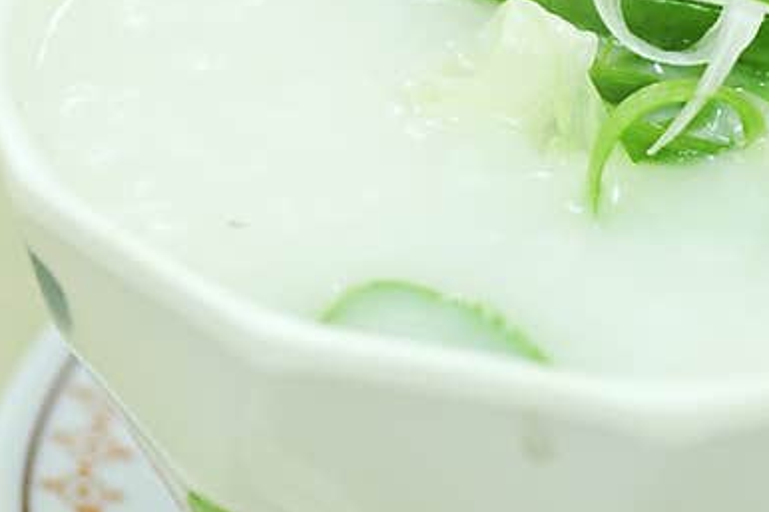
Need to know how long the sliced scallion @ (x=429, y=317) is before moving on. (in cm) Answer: 1.9 cm
